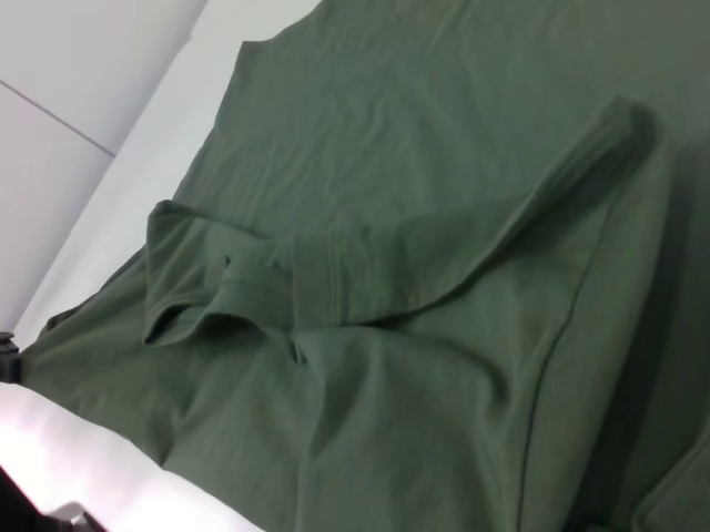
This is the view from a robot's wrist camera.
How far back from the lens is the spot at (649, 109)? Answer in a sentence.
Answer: Looking through the camera, the spot at (649, 109) is about 28.1 cm away.
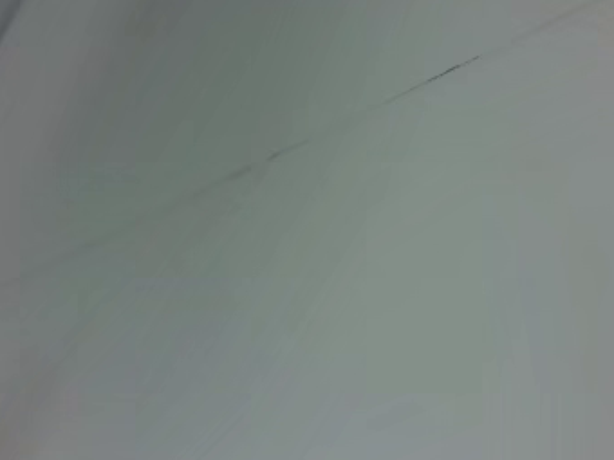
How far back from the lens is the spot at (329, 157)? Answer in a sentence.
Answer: Looking through the camera, the spot at (329, 157) is about 56.1 cm away.
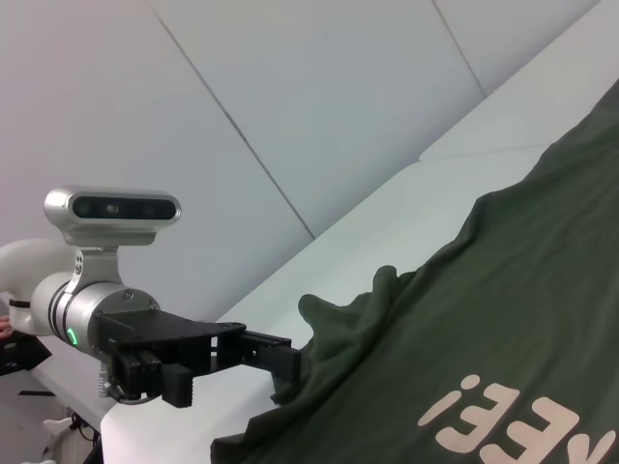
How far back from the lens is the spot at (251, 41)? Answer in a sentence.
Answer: Looking through the camera, the spot at (251, 41) is about 88.0 cm away.
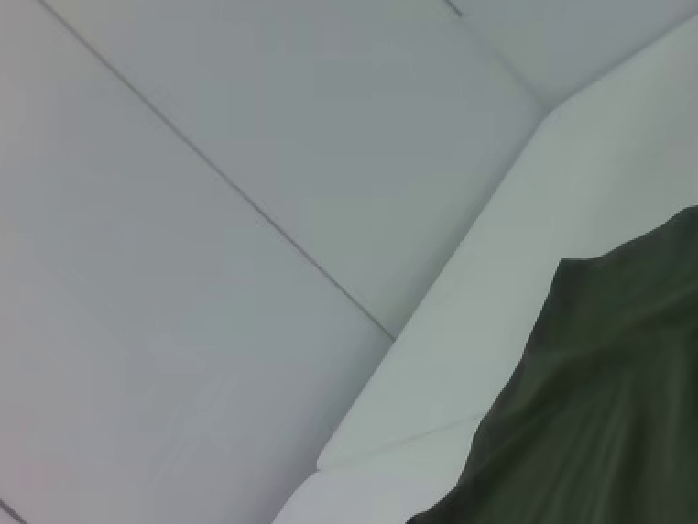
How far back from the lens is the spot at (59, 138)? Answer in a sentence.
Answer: Looking through the camera, the spot at (59, 138) is about 108.4 cm away.
